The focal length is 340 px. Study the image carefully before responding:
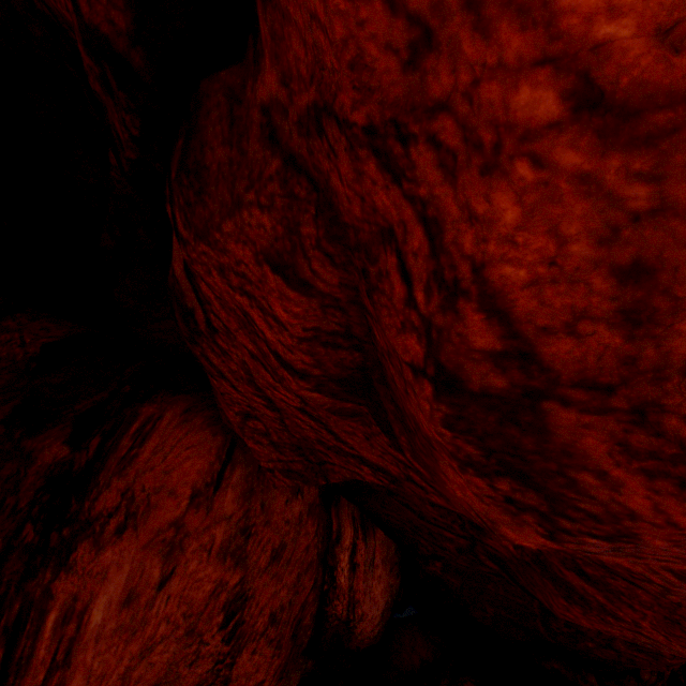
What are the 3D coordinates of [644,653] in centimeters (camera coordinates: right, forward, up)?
(478, 543, -492)

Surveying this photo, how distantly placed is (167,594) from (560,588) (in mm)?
4862

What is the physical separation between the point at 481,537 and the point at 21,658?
18.8ft

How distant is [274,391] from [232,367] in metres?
0.54

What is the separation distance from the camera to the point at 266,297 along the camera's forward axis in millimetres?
2275

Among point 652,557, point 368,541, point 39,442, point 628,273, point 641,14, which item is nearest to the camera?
point 641,14

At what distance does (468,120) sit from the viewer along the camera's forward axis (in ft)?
3.17

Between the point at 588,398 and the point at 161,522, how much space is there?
531 cm

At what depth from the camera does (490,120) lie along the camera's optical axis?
0.93 meters

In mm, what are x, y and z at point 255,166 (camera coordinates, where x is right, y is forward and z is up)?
(-515, 2023, 1040)

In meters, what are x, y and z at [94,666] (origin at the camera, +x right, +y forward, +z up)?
(-2.96, 4.10, -3.86)

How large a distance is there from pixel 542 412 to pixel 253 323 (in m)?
1.98

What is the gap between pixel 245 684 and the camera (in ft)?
16.6

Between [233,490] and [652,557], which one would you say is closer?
[652,557]

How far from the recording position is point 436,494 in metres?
3.11

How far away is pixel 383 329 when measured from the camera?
169 cm

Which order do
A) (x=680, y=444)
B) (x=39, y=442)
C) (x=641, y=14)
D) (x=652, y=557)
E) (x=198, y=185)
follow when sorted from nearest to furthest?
(x=641, y=14) → (x=680, y=444) → (x=652, y=557) → (x=198, y=185) → (x=39, y=442)

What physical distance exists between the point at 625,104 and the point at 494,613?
8410 mm

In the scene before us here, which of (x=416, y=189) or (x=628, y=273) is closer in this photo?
(x=628, y=273)

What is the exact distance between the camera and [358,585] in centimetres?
623

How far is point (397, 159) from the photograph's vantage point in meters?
1.21

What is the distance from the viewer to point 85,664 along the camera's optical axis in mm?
4062
